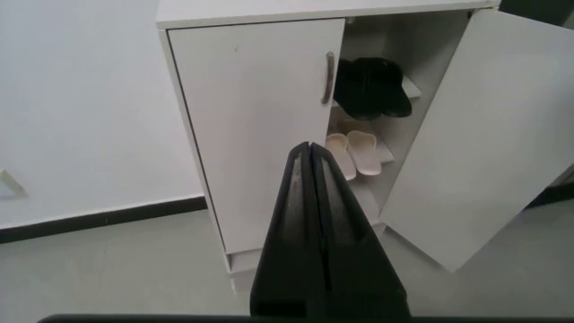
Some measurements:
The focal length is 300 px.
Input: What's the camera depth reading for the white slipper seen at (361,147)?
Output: Approximately 0.915 m
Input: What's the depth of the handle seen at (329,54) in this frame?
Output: Approximately 0.507 m
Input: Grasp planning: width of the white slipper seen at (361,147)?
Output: Approximately 0.078 m
